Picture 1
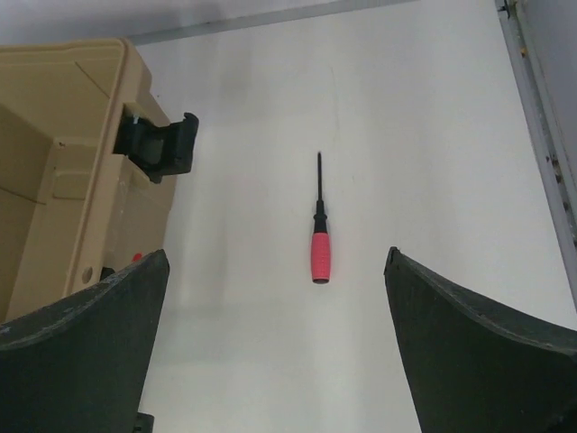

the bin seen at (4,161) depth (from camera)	45.9cm
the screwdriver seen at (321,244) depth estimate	43.6cm
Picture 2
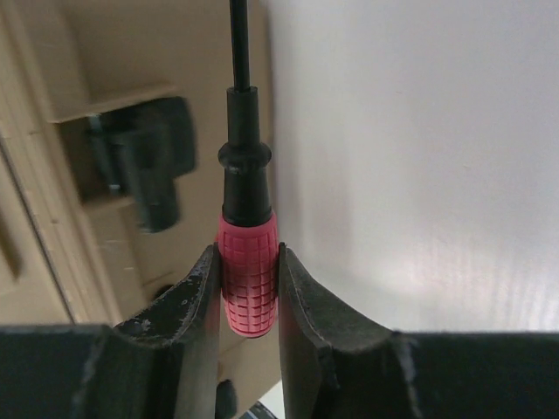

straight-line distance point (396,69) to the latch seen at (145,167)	15.2cm
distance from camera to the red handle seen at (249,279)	13.1cm
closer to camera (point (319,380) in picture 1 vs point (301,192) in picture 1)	point (319,380) in picture 1
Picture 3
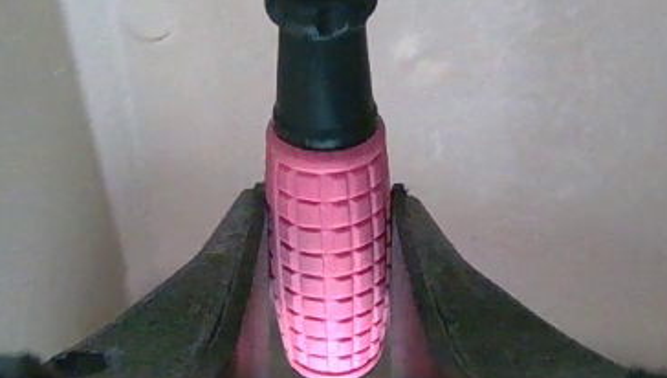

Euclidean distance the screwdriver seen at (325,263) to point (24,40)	10.6cm
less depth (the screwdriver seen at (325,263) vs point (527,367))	point (527,367)
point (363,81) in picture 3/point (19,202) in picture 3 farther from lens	point (19,202) in picture 3
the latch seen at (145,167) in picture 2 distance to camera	16.6cm
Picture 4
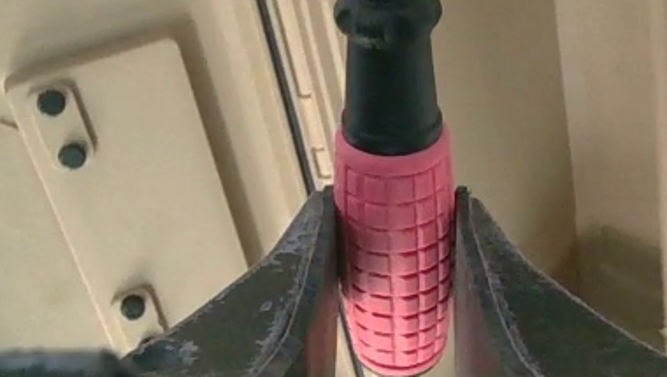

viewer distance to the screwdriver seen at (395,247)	13.0cm
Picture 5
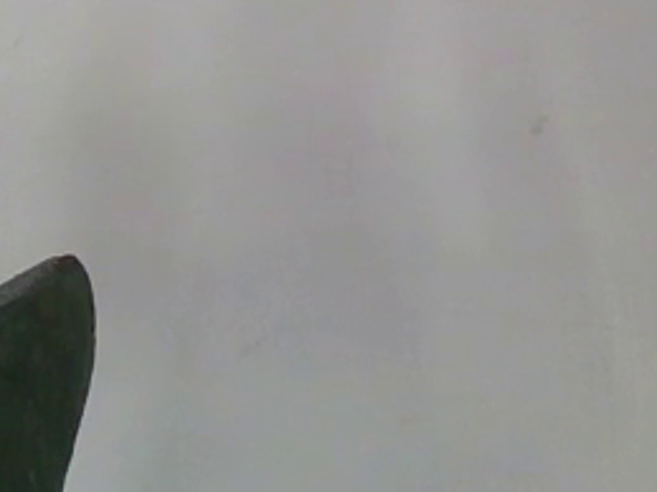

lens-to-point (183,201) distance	32.6cm
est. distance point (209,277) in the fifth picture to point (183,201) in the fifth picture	2.9cm
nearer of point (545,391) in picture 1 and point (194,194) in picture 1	point (545,391) in picture 1
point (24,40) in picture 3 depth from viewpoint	19.1cm
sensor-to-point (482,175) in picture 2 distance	20.7cm
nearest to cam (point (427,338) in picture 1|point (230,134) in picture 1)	point (427,338) in picture 1
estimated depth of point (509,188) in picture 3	22.5cm
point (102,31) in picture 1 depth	57.8cm
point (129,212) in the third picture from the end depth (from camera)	25.9cm
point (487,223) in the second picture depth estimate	21.5cm
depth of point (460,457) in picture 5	27.6cm
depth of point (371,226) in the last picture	32.0cm
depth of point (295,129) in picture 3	12.1cm
